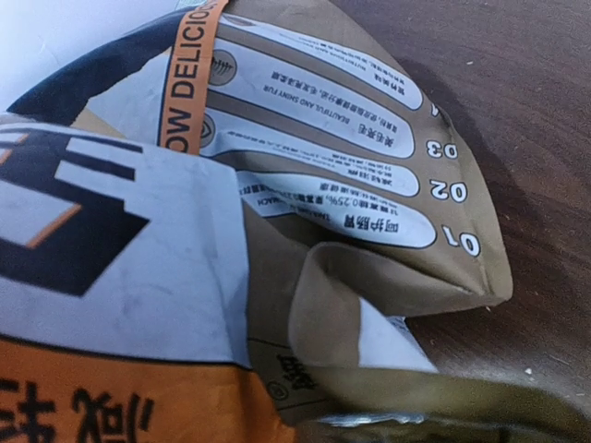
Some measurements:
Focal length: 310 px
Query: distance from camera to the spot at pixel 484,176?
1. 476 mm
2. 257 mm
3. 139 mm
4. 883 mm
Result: 3.
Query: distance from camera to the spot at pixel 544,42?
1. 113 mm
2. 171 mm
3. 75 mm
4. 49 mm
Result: 1.
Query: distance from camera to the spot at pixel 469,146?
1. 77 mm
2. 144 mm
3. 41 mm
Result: 2.
